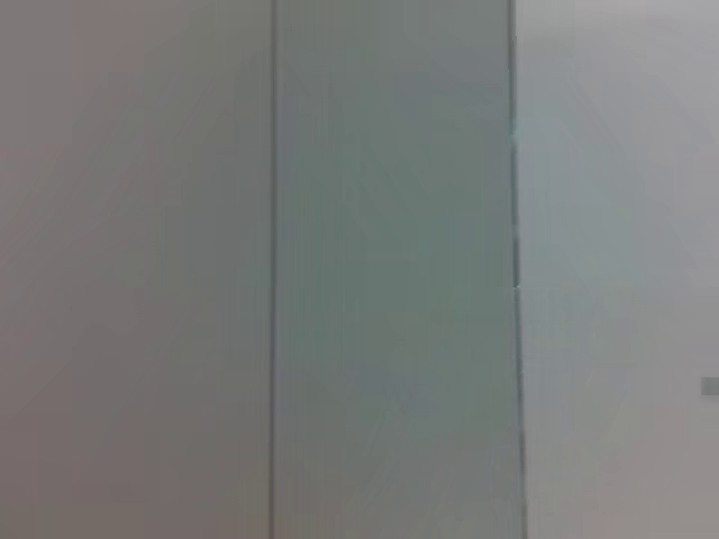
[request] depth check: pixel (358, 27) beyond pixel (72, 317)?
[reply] Yes
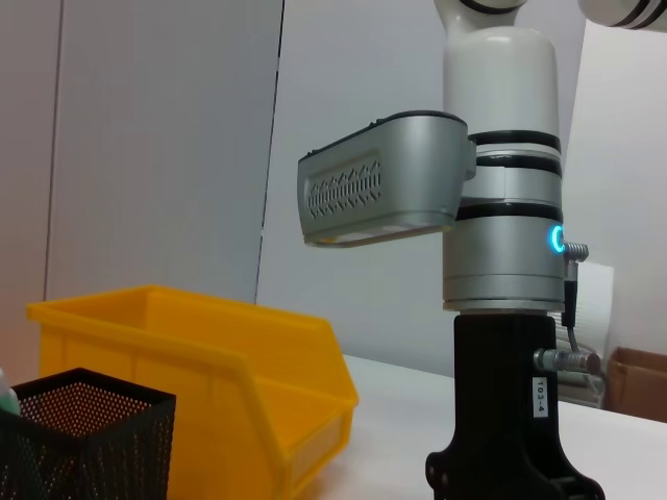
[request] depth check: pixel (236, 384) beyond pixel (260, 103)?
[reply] No
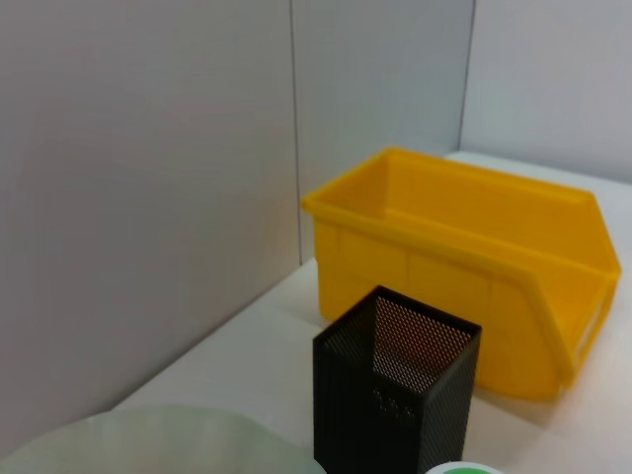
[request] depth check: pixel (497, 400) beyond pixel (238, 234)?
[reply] No
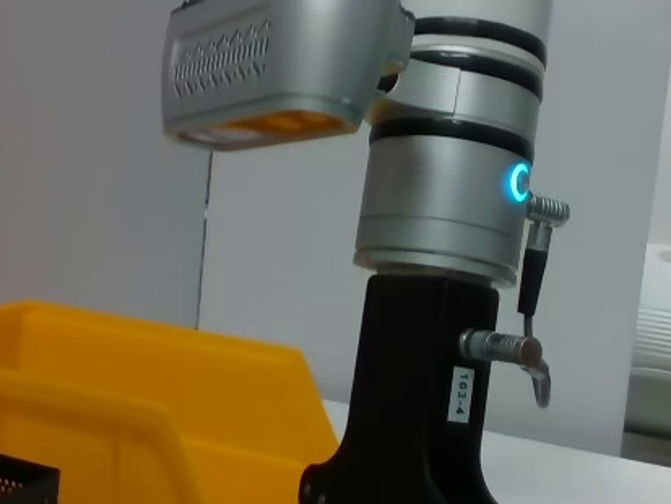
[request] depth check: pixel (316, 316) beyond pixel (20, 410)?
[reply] Yes
